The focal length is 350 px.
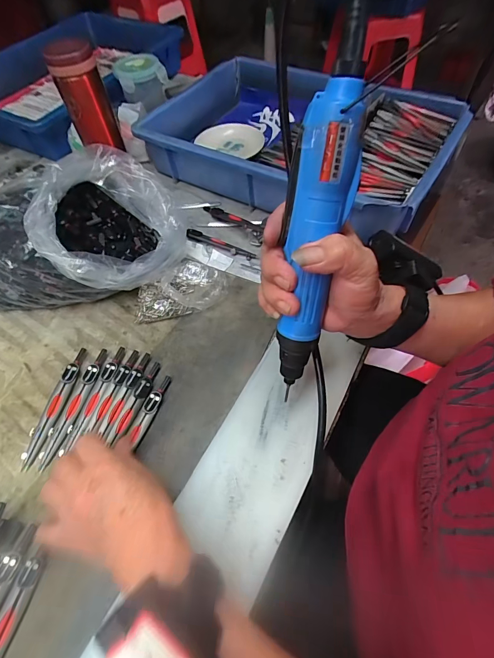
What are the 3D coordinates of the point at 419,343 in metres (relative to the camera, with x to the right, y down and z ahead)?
(0.153, 0.013, 0.314)

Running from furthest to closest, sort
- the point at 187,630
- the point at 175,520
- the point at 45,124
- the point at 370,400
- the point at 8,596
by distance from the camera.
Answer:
the point at 45,124
the point at 370,400
the point at 8,596
the point at 175,520
the point at 187,630

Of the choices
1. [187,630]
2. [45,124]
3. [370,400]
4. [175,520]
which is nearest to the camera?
[187,630]

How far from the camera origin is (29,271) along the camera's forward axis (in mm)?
400

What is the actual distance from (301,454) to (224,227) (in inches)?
13.48

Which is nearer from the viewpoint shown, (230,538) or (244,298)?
(230,538)

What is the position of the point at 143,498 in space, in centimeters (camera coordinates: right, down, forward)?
(-7.3, 12.0, 25.1)

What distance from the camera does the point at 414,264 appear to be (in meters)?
0.29

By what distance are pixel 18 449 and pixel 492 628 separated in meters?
0.39

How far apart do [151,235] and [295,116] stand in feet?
1.39

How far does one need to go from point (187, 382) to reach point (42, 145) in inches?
21.31

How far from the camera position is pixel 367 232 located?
480 millimetres

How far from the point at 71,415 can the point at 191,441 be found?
12.9 cm

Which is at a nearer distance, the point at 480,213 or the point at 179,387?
the point at 179,387

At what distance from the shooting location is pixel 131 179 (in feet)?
1.56

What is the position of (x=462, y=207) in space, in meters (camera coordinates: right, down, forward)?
(0.896, -0.509, 1.476)

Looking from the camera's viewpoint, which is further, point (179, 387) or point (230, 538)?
point (179, 387)

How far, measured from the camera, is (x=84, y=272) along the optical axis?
37.9 centimetres

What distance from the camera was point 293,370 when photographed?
289 millimetres

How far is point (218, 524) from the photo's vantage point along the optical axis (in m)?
0.30

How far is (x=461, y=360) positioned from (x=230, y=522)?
0.23m

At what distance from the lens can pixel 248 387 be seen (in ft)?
1.21

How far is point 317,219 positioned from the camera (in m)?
0.22
